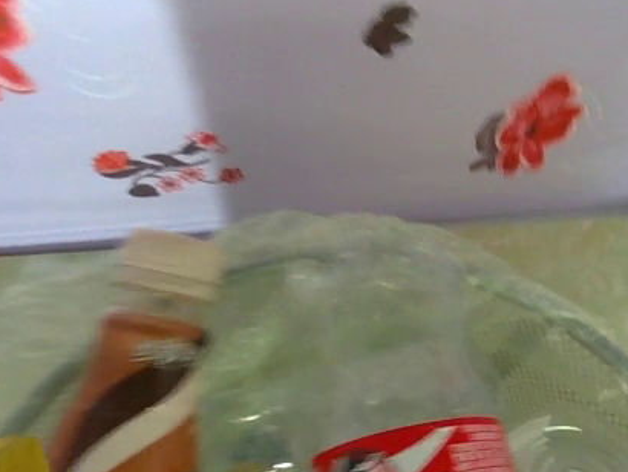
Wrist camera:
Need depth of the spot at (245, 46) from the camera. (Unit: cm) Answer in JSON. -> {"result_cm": 39.9}
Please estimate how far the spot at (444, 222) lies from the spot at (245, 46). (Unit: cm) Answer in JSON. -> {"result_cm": 28.1}
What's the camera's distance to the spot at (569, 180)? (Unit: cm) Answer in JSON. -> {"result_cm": 57.1}
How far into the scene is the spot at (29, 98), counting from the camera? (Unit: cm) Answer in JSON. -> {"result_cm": 41.4}
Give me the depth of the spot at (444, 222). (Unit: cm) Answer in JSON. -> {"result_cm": 58.9}
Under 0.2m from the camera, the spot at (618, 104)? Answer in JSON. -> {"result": false}
